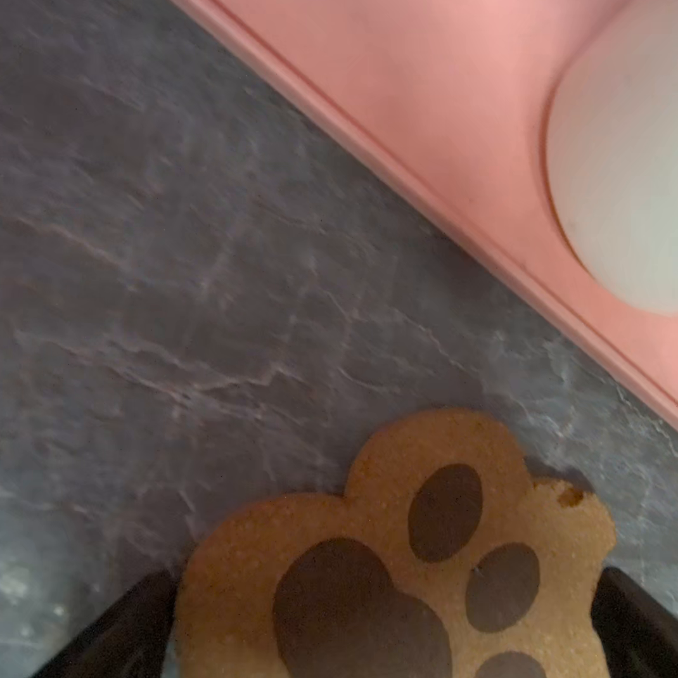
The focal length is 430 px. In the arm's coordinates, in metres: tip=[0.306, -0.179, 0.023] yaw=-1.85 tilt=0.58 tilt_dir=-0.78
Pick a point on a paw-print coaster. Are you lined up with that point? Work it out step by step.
Paw-print coaster: at (385, 608)
Where the gripper would land: (365, 574)
Offset right in the image: about 0.006 m
Offset up in the image: about -0.009 m
Image right, in the arm's axes = (cos(yaw), sin(yaw)) = (cos(-1.85), sin(-1.85)) = (-0.276, -0.961)
Image up, in the arm's axes = (-sin(yaw), cos(yaw)) = (0.961, -0.276)
Move = offset right * image right + offset up * image up = 0.006 * (-0.276, -0.961) + (-0.009) * (0.961, -0.276) = (-0.010, -0.003) m
Goal = tip + move = (0.306, -0.179) + (-0.010, -0.003) = (0.296, -0.182) m
Distance to move = sqrt((-0.010)^2 + (-0.003)^2) = 0.010 m
Lined up (within 0.02 m)? 0.010 < 0.02, so yes
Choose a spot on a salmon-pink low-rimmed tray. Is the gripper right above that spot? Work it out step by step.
Salmon-pink low-rimmed tray: at (419, 61)
Where the gripper would land: (365, 574)
Offset right in the image: about 0.017 m
Offset up in the image: about 0.127 m
Image right, in the arm's axes = (cos(yaw), sin(yaw)) = (cos(-1.85), sin(-1.85)) = (-0.276, -0.961)
Image up, in the arm's axes = (-sin(yaw), cos(yaw)) = (0.961, -0.276)
Move = offset right * image right + offset up * image up = 0.017 * (-0.276, -0.961) + 0.127 * (0.961, -0.276) = (0.117, -0.051) m
Goal = tip + move = (0.306, -0.179) + (0.117, -0.051) = (0.423, -0.230) m
Distance to move = sqrt(0.117^2 + (-0.051)^2) = 0.128 m
Lined up (within 0.02 m)? 0.128 >= 0.02, so no
